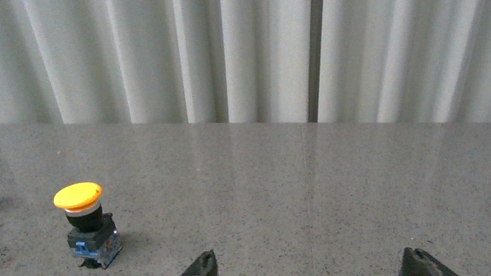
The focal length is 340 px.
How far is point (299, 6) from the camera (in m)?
0.567
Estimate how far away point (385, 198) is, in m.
0.425
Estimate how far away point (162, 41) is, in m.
0.649
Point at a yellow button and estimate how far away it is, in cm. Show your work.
Position in the image: (79, 196)
Endpoints: (54, 196), (99, 196)
Apparent size = 99 - 54 = 45 px
True size ~ 3.7 cm
Distance from the camera = focal length * true size / apparent size = 340 * 3.7 / 45 = 28.0 cm
